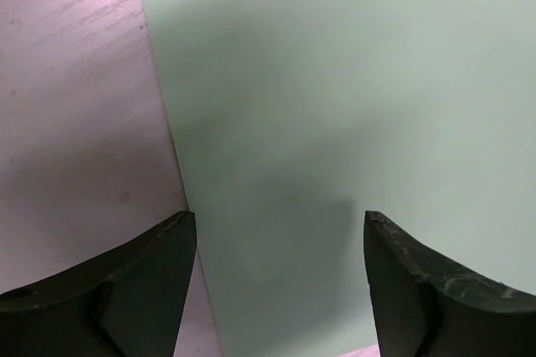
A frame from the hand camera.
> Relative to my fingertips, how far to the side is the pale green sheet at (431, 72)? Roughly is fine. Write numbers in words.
right by six centimetres
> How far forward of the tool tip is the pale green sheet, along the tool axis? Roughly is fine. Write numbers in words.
five centimetres
